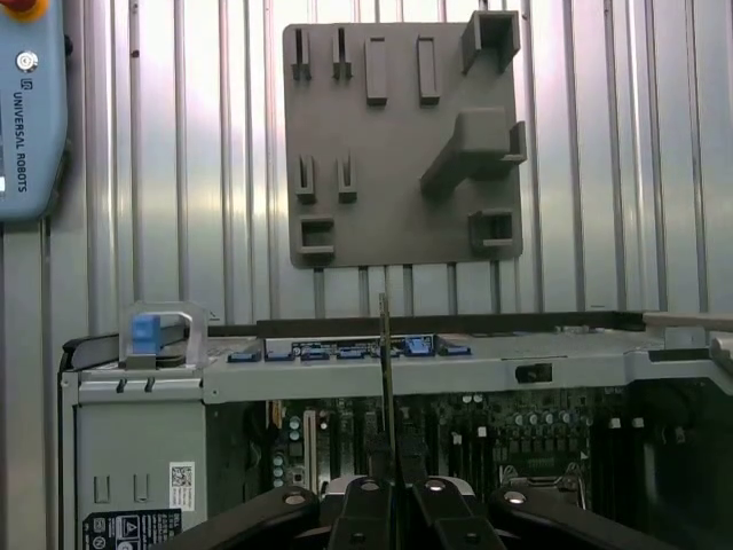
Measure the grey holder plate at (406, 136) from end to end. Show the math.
Real size ≈ 21.6 cm
Endpoints: (401, 24), (410, 263)
Size in pixels = √((410 − 401)² + (263 − 24)²) = 239 px
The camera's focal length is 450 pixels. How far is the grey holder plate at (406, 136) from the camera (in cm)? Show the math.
Depth = focal length × real size / size in pixels = 450 × 21.6 / 239 = 40.7 cm
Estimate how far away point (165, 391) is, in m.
0.230
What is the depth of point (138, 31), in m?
0.409
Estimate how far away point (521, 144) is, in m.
0.371
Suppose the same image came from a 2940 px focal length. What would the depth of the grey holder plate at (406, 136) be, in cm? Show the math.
Depth = focal length × real size / size in pixels = 2940 × 21.6 / 239 = 265.7 cm
